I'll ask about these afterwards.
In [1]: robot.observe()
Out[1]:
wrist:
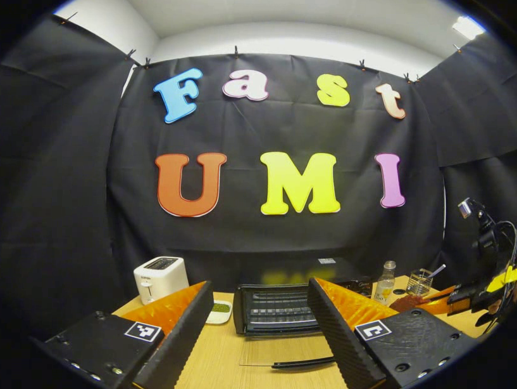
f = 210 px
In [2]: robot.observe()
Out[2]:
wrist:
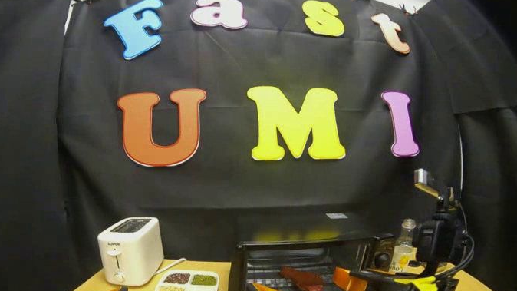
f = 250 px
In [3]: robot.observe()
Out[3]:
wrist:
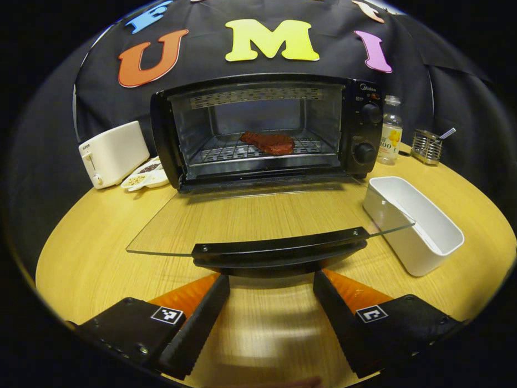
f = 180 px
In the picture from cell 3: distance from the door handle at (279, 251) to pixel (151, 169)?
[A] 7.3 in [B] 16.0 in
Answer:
[B]
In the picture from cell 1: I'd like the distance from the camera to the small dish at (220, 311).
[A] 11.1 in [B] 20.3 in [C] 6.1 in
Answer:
[B]
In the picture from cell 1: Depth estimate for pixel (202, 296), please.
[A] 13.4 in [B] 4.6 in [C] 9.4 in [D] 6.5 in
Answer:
[B]
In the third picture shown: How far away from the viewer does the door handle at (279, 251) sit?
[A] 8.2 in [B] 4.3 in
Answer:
[B]
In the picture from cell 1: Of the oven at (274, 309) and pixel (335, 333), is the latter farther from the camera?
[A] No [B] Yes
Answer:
[A]
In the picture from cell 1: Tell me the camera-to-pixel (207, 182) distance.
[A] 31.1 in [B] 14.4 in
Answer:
[A]
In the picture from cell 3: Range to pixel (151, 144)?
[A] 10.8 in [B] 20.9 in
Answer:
[B]
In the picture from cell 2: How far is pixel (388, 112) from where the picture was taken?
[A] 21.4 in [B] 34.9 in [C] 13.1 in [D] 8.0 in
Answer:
[B]
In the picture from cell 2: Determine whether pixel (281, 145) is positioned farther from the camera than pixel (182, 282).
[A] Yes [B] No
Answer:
[A]
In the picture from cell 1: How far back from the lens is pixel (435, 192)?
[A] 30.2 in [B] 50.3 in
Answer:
[A]
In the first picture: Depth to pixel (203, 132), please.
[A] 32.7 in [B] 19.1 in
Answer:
[A]
